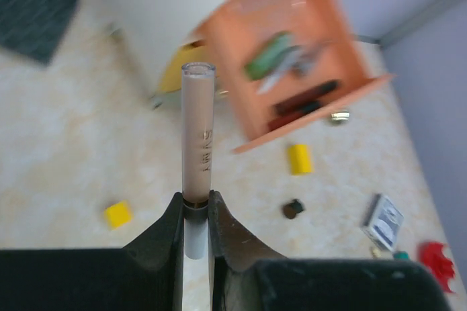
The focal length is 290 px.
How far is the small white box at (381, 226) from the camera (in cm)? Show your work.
Physical size ≈ 9.9 cm
Edge pixels: (376, 246), (389, 198)
Apparent size = √((389 − 376)² + (246 − 198)²) = 50 px
Depth = focal length × physical size / apparent size = 290 × 9.9 / 50 = 57.4 cm
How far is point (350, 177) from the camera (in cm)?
56.3
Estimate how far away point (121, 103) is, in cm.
41.2
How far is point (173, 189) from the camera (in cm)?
40.7
